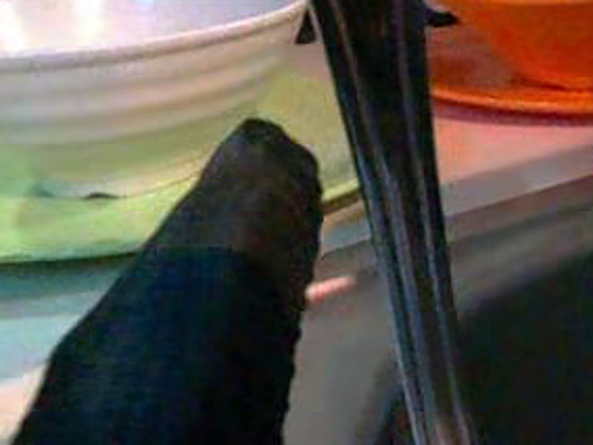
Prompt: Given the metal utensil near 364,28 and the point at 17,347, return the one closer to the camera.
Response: Going with the metal utensil near 364,28.

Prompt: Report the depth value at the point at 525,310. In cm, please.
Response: Roughly 25.5 centimeters.

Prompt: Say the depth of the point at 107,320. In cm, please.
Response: 7.3 centimeters from the camera.

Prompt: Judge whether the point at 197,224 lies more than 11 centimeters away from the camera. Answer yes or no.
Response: no

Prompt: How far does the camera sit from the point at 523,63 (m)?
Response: Somewhere near 0.392 meters.

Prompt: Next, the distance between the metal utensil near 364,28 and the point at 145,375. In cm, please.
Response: Roughly 3.8 centimeters in a straight line.

